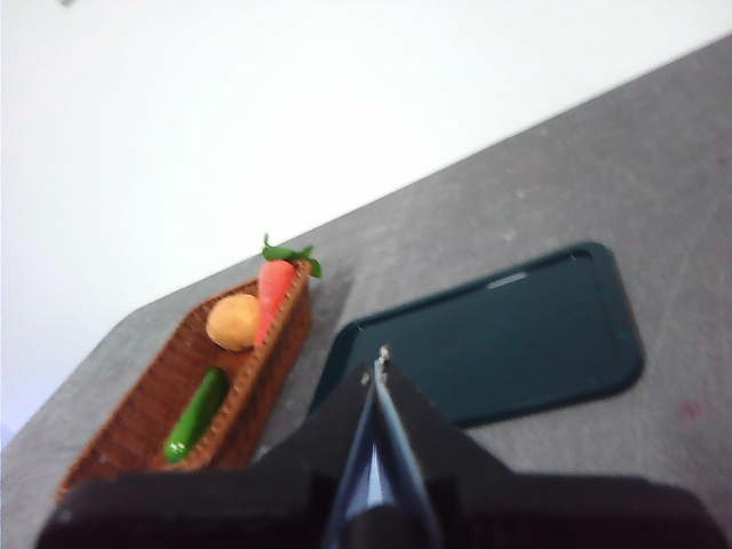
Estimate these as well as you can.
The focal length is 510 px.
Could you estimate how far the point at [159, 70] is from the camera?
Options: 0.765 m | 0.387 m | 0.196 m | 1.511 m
0.765 m
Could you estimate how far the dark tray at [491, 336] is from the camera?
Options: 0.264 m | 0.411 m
0.411 m
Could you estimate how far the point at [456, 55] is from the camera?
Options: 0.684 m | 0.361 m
0.684 m
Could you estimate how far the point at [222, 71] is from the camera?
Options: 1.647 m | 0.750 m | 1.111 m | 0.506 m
0.750 m
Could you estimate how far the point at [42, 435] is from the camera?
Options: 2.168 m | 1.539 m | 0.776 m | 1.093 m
0.776 m
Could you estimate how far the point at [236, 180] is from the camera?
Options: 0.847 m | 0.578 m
0.847 m
